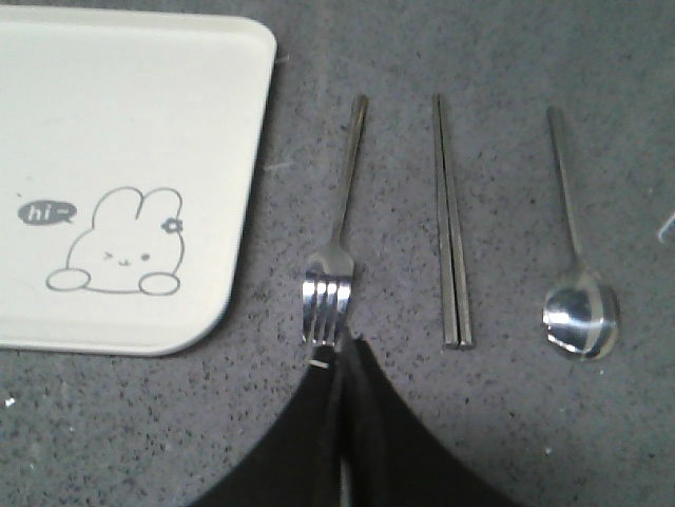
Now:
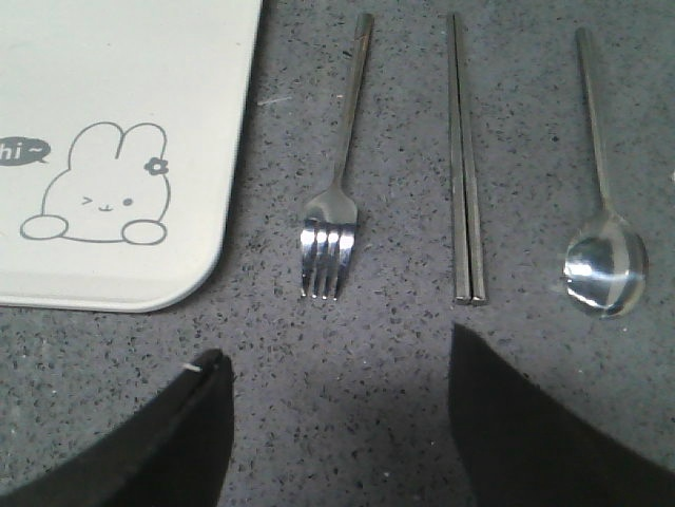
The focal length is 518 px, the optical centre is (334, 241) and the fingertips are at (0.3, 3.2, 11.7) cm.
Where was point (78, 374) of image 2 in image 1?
[95, 413]
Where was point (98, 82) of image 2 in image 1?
[122, 153]
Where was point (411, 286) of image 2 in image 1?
[404, 332]
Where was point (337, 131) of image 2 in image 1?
[335, 194]
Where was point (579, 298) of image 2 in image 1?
[559, 343]
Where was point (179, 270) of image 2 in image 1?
[191, 318]
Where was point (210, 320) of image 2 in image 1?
[218, 363]
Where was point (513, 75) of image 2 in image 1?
[492, 146]
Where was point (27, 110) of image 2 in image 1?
[57, 176]
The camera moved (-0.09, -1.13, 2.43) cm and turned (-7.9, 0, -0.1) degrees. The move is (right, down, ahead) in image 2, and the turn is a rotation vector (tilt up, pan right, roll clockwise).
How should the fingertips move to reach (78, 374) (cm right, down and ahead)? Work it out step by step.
Match in image 1: (95, 413)
Lens distortion: small
Without the rotation = (95, 413) rotated by (7.9, 0, 0.1) degrees = (103, 336)
Parallax in y = 336 − 374 = -38 px
Pixels from centre = 336 − 241 = 95 px
Depth = (focal length × move down − pixels from centre × move ahead) / parallax = (518 × (-1.13) − 95 × 2.43) / (-38) = (-585.34 − 230.85) / (-38) = -816.19 / (-38) = 21.5 cm
Right of the camera = (x − centre x) × depth / focal length = (78 − 334) × 21.5 / 518 = -10.6 cm
Down from the camera = (y − centre y) × depth / focal length = (374 − 241) × 21.5 / 518 = 5.5 cm
From the fingertips = (right, down, depth) − fingertips = (-10.6, 5.5, 21.5) − (0.3, 3.2, 11.7) = (-10.9, 2.3, 9.8) cm
Would closing now pinch that exact spot? no
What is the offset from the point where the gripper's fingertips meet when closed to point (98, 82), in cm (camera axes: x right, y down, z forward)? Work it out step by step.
Match in image 1: (122, 153)
Lens distortion: small
Without the rotation = (122, 153) rotated by (7.9, 0, 0.1) degrees = (115, 77)
Parallax in x = 115 − 98 = 17 px
Pixels from centre = 115 − 334 = -219 px
Depth = (focal length × move right − pixels from centre × move ahead) / parallax = (518 × (-0.09) − (-219) × 2.43) / 17 = (-46.62 − (-532.17)) / 17 = 485.55 / 17 = 28.6 cm
Right of the camera ≈ -12.8 cm
Down from the camera ≈ -8.6 cm
From the fingertips = (right, down, depth) − fingertips = (-12.8, -8.6, 28.6) − (0.3, 3.2, 11.7) = (-13.1, -11.8, 16.9) cm
Would closing now pinch that exact spot? no
